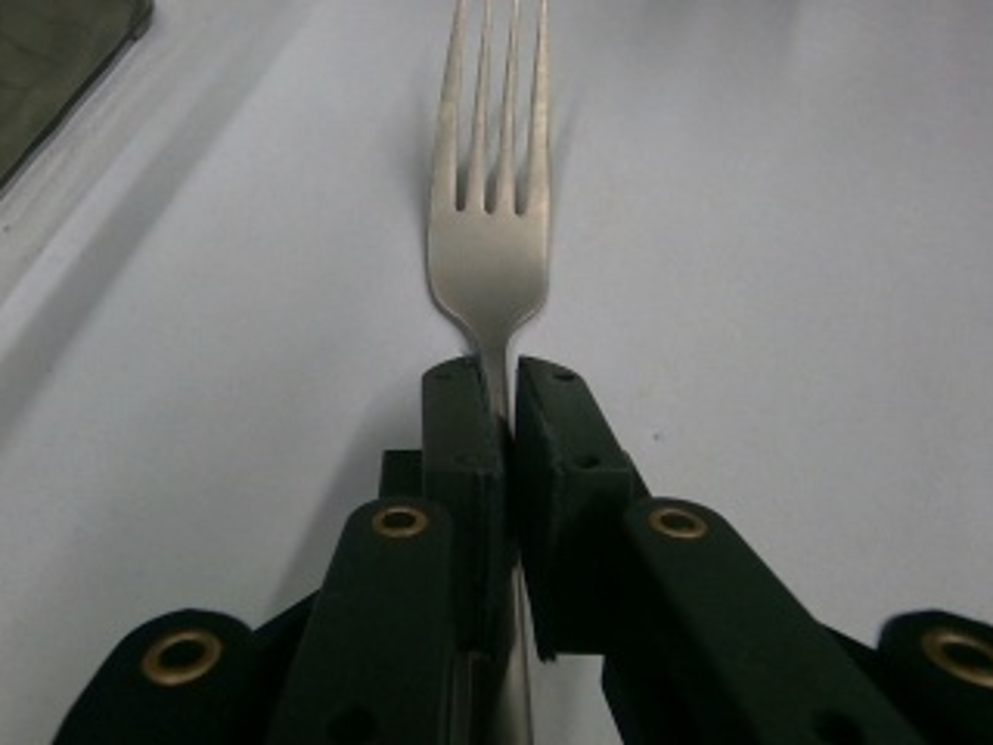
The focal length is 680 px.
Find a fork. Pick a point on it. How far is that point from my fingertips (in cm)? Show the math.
Where the fingertips would meet: pixel (495, 416), depth ≈ 11.4 cm
Fork: pixel (485, 221), depth ≈ 13.6 cm
Forward = object depth - fingertip depth = 13.6 - 11.4 = 2.2 cm
Right of the fingertips ≈ 0.0 cm
Down from the fingertips ≈ -3.8 cm
Distance = √(forward² + right² + down²) = √(2.2² + 0.0² + (-3.8)²) = 4.4 cm
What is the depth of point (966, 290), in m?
0.14
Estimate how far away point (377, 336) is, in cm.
12.3
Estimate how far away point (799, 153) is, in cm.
15.6
